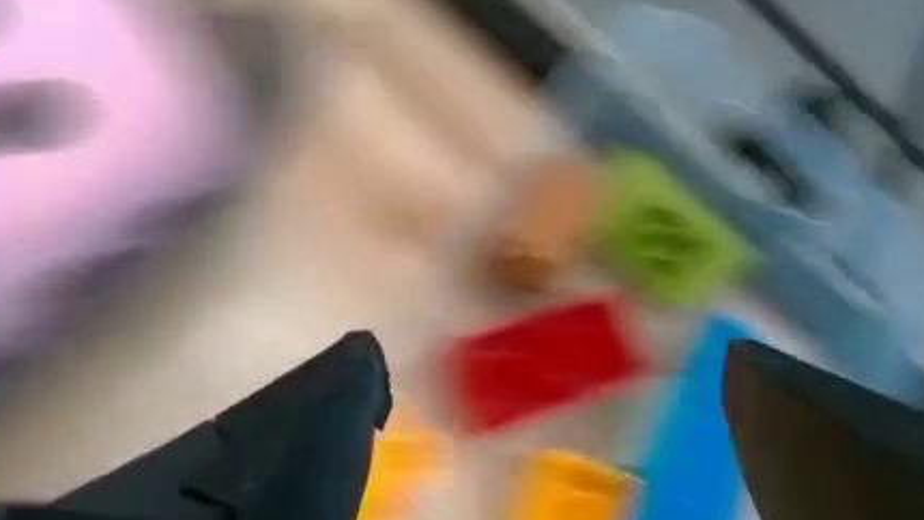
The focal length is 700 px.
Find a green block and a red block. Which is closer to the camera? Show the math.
Green block: pixel (671, 246), depth: about 27.3 cm
Red block: pixel (553, 359), depth: about 23.0 cm
Depths: 23.0 < 27.3
Closer: red block
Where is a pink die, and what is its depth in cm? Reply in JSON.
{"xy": [22, 117], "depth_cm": 13.9}
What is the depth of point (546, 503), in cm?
22.0
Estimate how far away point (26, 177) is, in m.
0.136
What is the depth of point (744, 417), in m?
0.098
